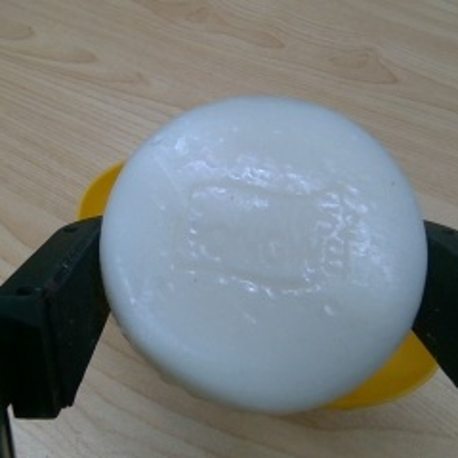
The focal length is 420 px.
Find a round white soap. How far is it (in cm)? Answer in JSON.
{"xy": [266, 247], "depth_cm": 7.4}
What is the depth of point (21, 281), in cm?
6.9
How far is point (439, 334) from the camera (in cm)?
8.3
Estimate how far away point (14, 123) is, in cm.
23.5
